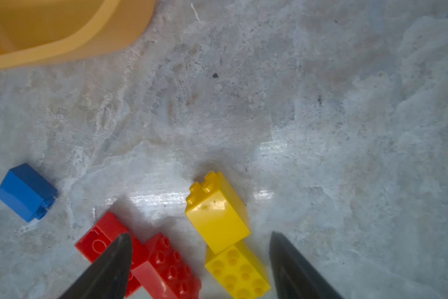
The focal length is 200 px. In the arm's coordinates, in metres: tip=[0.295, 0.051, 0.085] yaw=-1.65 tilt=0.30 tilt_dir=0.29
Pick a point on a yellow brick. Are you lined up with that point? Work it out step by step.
Yellow brick: pixel (216, 210)
Where the gripper would land: (206, 195)
Error right in the image ~ 0.007 m
Error up in the image ~ -0.010 m
Image right, in the arm's axes = (cos(yaw), sin(yaw)) = (cos(-1.65), sin(-1.65)) = (-0.079, -0.997)
Image up, in the arm's axes = (-sin(yaw), cos(yaw)) = (0.997, -0.079)
Move = error right * image right + error up * image up = 0.007 * (-0.079, -0.997) + (-0.010) * (0.997, -0.079) = (-0.011, -0.006) m
New position = tip + move = (0.295, 0.051) + (-0.011, -0.006) = (0.284, 0.045) m
Length of the move = sqrt((-0.011)**2 + (-0.006)**2) = 0.013 m
Lined up (within 0.02 m)? 0.013 < 0.02, so yes
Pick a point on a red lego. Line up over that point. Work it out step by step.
Red lego: pixel (161, 272)
Where the gripper would land: (206, 195)
Error right in the image ~ -0.036 m
Error up in the image ~ -0.067 m
Image right, in the arm's axes = (cos(yaw), sin(yaw)) = (cos(-1.65), sin(-1.65)) = (-0.079, -0.997)
Image up, in the arm's axes = (-sin(yaw), cos(yaw)) = (0.997, -0.079)
Move = error right * image right + error up * image up = -0.036 * (-0.079, -0.997) + (-0.067) * (0.997, -0.079) = (-0.064, 0.041) m
New position = tip + move = (0.295, 0.051) + (-0.064, 0.041) = (0.231, 0.092) m
Length of the move = sqrt((-0.064)**2 + 0.041**2) = 0.076 m
Already lined up (within 0.02 m)? 0.076 >= 0.02, so no
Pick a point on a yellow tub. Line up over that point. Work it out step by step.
Yellow tub: pixel (22, 8)
Where the gripper would land: (206, 195)
Error right in the image ~ -0.143 m
Error up in the image ~ 0.126 m
Image right, in the arm's axes = (cos(yaw), sin(yaw)) = (cos(-1.65), sin(-1.65)) = (-0.079, -0.997)
Image up, in the arm's axes = (-sin(yaw), cos(yaw)) = (0.997, -0.079)
Move = error right * image right + error up * image up = -0.143 * (-0.079, -0.997) + 0.126 * (0.997, -0.079) = (0.137, 0.133) m
New position = tip + move = (0.295, 0.051) + (0.137, 0.133) = (0.432, 0.184) m
Length of the move = sqrt(0.137**2 + 0.133**2) = 0.191 m
Already lined up (within 0.02 m)? 0.191 >= 0.02, so no
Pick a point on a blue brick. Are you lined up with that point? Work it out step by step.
Blue brick: pixel (26, 192)
Where the gripper would land: (206, 195)
Error right in the image ~ -0.160 m
Error up in the image ~ -0.015 m
Image right, in the arm's axes = (cos(yaw), sin(yaw)) = (cos(-1.65), sin(-1.65)) = (-0.079, -0.997)
Image up, in the arm's axes = (-sin(yaw), cos(yaw)) = (0.997, -0.079)
Move = error right * image right + error up * image up = -0.160 * (-0.079, -0.997) + (-0.015) * (0.997, -0.079) = (-0.002, 0.161) m
New position = tip + move = (0.295, 0.051) + (-0.002, 0.161) = (0.293, 0.212) m
Length of the move = sqrt((-0.002)**2 + 0.161**2) = 0.161 m
Lined up (within 0.02 m)? 0.161 >= 0.02, so no
